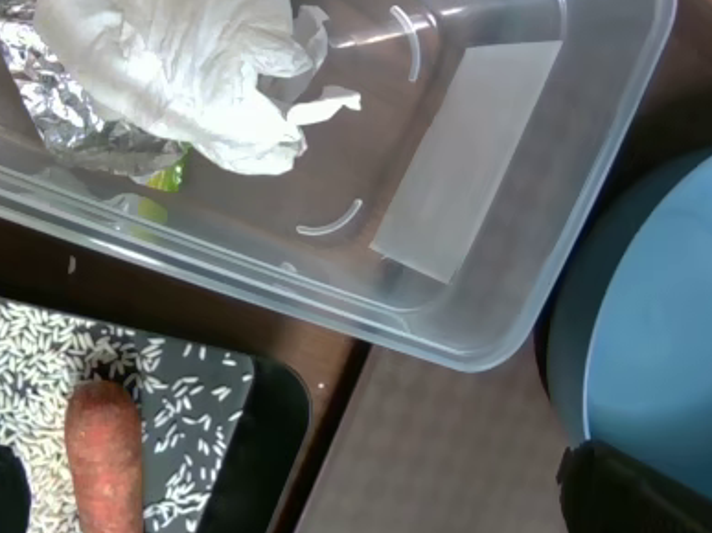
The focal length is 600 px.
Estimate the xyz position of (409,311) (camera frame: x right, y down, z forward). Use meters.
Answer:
(0.016, 0.014, 0.195)

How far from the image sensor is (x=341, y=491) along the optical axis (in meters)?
0.291

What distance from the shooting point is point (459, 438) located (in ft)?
1.036

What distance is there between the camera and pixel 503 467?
33.5 cm

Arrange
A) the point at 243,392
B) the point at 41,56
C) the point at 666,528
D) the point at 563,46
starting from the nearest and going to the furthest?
the point at 666,528, the point at 41,56, the point at 563,46, the point at 243,392

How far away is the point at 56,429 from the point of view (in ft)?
0.721

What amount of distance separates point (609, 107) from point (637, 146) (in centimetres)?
15.6

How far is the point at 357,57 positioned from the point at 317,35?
30mm

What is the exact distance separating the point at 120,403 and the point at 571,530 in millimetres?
165

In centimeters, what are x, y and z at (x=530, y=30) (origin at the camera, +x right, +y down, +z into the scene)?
(5.9, -8.1, 21.2)

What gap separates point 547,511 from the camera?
360 mm

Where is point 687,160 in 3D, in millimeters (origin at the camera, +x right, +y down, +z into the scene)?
(152, -49, 293)

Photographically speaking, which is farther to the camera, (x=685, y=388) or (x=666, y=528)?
(x=685, y=388)

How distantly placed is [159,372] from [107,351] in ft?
0.074

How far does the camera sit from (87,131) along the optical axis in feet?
0.630

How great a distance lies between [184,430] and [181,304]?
0.055 m

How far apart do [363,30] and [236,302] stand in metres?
0.121

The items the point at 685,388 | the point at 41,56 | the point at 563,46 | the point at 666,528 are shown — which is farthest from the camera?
the point at 685,388

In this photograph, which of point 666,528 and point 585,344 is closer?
point 666,528

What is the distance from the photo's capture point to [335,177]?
0.827 ft

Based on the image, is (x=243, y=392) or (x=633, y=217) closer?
(x=243, y=392)

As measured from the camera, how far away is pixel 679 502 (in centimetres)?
7.4

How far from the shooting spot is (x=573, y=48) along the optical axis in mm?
198
